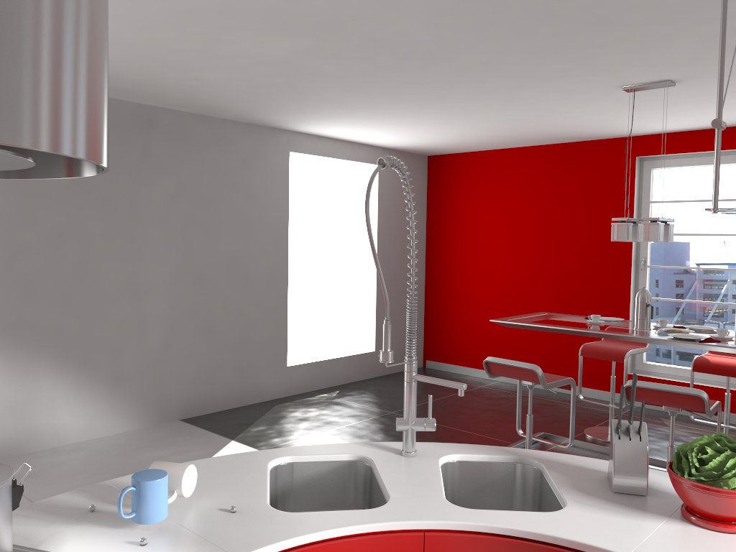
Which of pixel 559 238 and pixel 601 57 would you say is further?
pixel 559 238

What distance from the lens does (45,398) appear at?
460cm

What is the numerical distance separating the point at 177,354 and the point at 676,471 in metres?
4.48

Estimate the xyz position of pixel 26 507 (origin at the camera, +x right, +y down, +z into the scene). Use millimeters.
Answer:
(-838, 569, 1564)

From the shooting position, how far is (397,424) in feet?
6.49

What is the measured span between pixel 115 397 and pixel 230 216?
70.9 inches

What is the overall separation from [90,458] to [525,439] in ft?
10.5

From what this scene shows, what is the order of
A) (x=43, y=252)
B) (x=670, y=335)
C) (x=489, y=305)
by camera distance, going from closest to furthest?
(x=670, y=335) → (x=43, y=252) → (x=489, y=305)

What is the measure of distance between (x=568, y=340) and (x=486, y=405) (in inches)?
47.9

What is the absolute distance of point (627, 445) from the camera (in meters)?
1.73

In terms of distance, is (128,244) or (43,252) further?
(128,244)

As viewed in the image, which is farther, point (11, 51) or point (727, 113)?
point (727, 113)

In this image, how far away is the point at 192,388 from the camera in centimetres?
550

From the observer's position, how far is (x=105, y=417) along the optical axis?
494 centimetres

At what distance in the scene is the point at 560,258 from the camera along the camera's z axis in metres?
6.66

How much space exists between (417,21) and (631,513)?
93.0 inches

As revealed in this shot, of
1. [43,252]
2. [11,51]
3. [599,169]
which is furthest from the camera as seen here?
[599,169]

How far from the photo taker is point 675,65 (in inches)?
146

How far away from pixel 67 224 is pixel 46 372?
1.08 meters

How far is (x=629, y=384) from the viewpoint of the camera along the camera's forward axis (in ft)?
10.8

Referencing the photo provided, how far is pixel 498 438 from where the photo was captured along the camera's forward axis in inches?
200

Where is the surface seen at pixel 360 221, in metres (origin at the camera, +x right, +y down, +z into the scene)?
(-0.09, -0.63, 7.34)

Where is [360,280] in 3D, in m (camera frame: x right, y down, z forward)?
(-0.09, 0.05, 7.37)
